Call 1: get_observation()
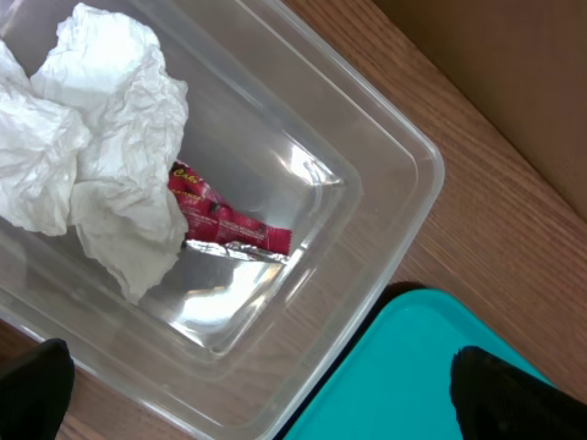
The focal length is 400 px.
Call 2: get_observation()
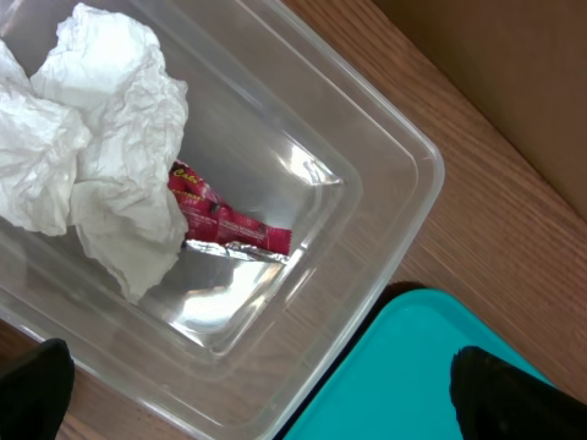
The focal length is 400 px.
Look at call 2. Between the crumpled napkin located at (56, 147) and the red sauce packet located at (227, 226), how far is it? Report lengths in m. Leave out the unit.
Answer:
0.110
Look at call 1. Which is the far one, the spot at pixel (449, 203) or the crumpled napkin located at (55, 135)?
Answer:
spot at pixel (449, 203)
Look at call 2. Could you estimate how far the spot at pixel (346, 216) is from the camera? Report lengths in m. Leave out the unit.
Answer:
0.310
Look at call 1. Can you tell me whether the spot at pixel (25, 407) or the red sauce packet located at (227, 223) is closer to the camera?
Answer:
spot at pixel (25, 407)
